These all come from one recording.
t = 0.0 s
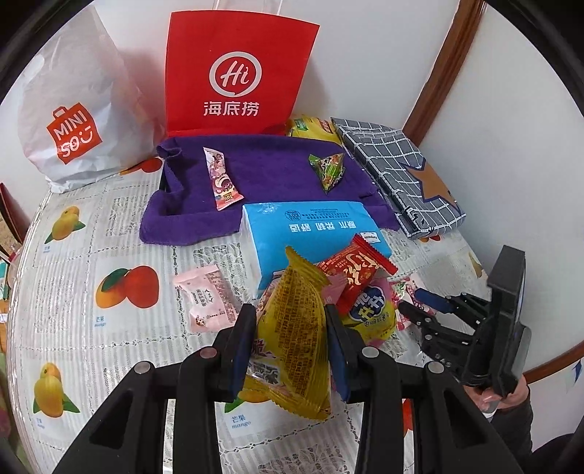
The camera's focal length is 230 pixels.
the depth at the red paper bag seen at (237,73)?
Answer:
approx. 26.3 cm
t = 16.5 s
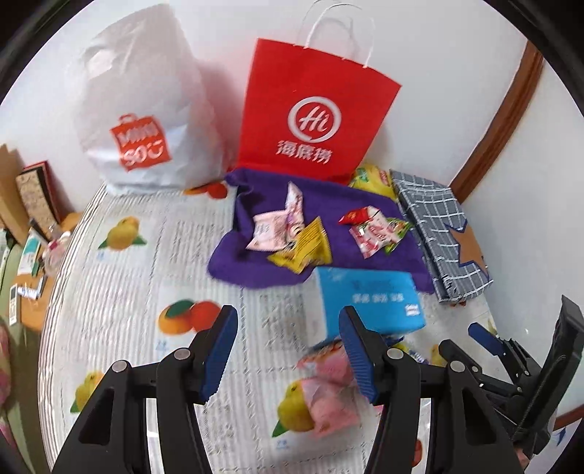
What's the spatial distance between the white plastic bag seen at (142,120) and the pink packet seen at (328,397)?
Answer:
approx. 41.5 cm
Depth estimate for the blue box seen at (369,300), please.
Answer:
approx. 24.6 cm
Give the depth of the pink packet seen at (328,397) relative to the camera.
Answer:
approx. 20.3 cm
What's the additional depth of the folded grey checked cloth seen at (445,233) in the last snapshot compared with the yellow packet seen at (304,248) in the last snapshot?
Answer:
approx. 17.9 cm
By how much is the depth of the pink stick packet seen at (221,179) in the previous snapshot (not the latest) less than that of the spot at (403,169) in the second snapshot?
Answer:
25.1 cm
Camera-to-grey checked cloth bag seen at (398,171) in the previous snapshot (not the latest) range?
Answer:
approx. 44.9 cm
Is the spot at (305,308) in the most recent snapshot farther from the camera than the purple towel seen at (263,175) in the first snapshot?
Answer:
no
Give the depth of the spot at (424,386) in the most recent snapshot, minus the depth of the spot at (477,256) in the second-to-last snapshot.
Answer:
-41.7 cm
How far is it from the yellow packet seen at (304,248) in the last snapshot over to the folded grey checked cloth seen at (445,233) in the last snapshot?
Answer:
approx. 41.4 cm
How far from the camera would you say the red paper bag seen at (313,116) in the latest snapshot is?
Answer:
approx. 30.9 cm
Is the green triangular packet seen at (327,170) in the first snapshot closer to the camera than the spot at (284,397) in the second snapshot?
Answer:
no
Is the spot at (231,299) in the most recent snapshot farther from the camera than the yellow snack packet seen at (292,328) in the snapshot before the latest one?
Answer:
yes
